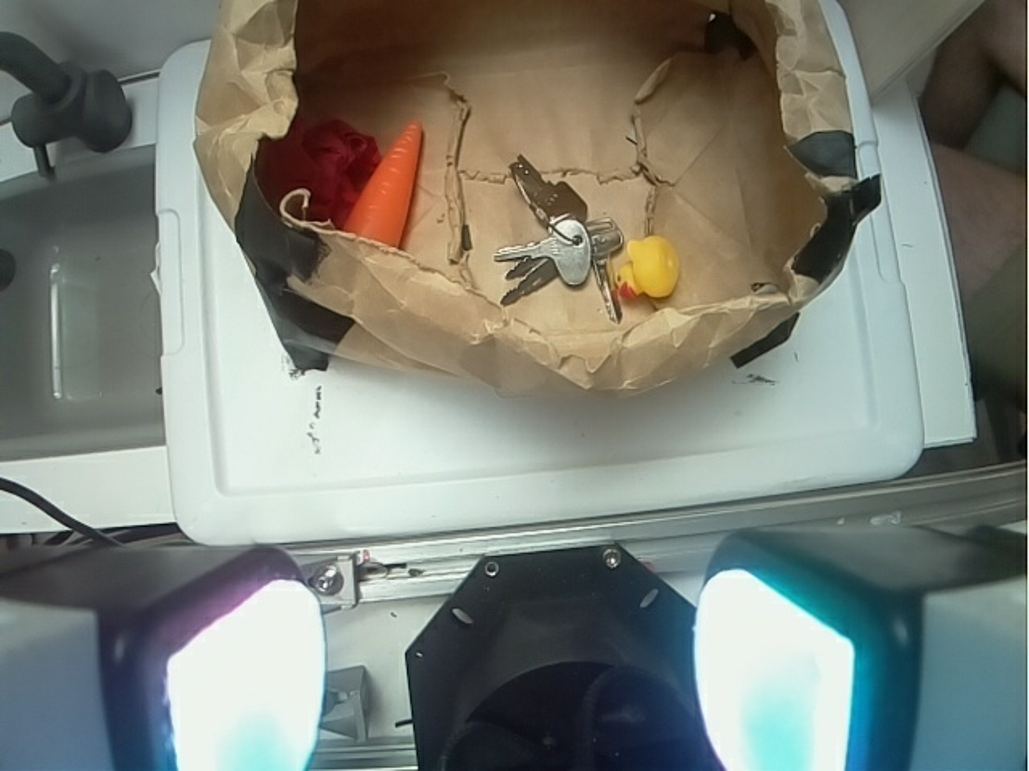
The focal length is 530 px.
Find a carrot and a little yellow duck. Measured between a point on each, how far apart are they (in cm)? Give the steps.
Carrot: pixel (377, 217), depth ≈ 26.3 cm
Little yellow duck: pixel (648, 273), depth ≈ 26.3 cm
Offset in the image plane ≈ 13.8 cm
Depth offset = 26.3 - 26.3 = 0.0 cm
Total distance = √(offset in the image plane² + depth offset²) = √(13.8² + 0.0²) = 13.8 cm
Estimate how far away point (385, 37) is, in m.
0.277
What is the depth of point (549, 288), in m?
0.285
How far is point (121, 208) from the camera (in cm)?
32.1
